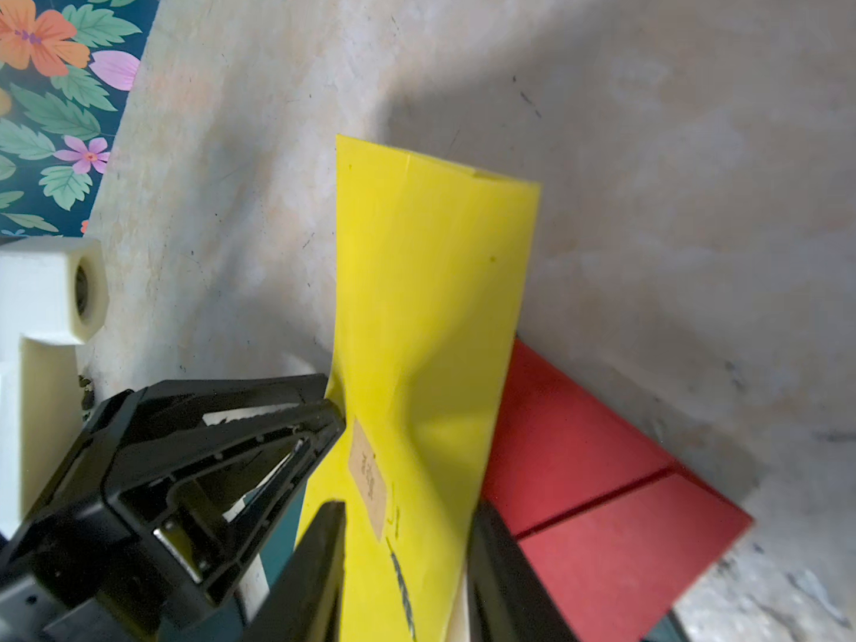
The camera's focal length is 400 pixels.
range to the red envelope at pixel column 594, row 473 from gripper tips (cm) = 6.1
